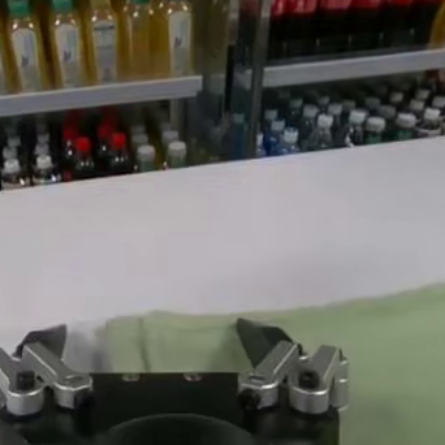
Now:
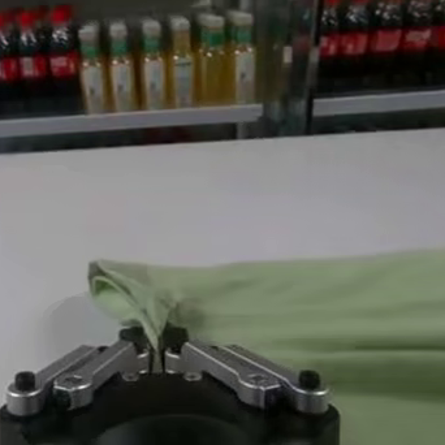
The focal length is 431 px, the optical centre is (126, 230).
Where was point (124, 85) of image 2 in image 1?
[29, 56]
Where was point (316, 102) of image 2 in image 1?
[266, 71]
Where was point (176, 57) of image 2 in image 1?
[94, 19]
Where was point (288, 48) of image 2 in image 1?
[233, 7]
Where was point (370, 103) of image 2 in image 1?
[321, 71]
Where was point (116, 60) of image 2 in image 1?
[16, 24]
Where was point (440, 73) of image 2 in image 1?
[393, 33]
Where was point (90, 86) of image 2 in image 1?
out of view
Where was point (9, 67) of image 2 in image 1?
out of view
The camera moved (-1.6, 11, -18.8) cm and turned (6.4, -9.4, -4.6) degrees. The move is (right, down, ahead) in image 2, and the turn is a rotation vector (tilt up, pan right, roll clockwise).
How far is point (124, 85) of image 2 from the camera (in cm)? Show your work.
Match in image 1: (29, 56)
Lens distortion: small
With the camera's turn undone = (29, 56) rotated by (-6.4, 9.4, 4.6) degrees = (115, 109)
Disparity in y = 109 - 85 = 24 px
Pixels from centre = 109 - 230 = -121 px
Depth = (focal length * move down - pixels from centre * move ahead) / disparity = (431 * 11 - (-121) * (-18.8)) / 24 = (4741 - 2274.8) / 24 = 2466.2 / 24 = 102.8 cm
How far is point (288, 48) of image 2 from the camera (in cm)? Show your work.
Match in image 1: (233, 7)
Lens distortion: small
With the camera's turn undone = (233, 7) rotated by (-6.4, 9.4, 4.6) degrees = (321, 66)
Disparity in x = 321 - 288 = 33 px
Pixels from centre = 321 - 126 = 195 px
Depth = (focal length * move right - pixels from centre * move ahead) / disparity = (431 * (-1.6) - 195 * (-18.8)) / 33 = (-689.6 - (-3666)) / 33 = 2976.4 / 33 = 90.2 cm
